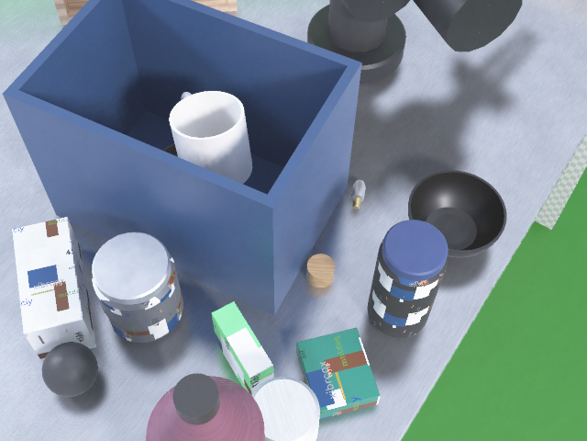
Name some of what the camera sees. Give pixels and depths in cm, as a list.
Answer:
- ball (70, 369): 79.6 cm
- box (241, 347): 79.0 cm

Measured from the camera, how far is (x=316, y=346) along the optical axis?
84.3 cm

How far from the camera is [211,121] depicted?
2.911 ft

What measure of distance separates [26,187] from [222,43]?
1.052 ft

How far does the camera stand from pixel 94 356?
82.3cm

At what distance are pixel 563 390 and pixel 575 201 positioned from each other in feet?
1.644

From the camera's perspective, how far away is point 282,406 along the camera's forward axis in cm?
70.8

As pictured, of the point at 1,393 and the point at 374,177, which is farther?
the point at 374,177

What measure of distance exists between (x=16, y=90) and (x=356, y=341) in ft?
1.427

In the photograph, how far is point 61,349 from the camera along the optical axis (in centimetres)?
80.7

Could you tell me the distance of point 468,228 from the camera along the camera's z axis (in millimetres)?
952

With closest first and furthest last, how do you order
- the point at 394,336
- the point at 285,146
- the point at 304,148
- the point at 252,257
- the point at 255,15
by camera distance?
the point at 304,148 → the point at 252,257 → the point at 394,336 → the point at 285,146 → the point at 255,15

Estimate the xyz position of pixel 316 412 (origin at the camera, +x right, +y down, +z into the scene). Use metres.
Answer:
(0.021, 0.173, 0.706)

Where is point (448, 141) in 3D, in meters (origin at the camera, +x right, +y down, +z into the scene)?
(0.204, -0.104, 1.030)

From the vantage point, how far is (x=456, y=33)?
3.050 feet

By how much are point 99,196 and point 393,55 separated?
451 mm

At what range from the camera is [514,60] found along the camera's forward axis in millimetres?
1110
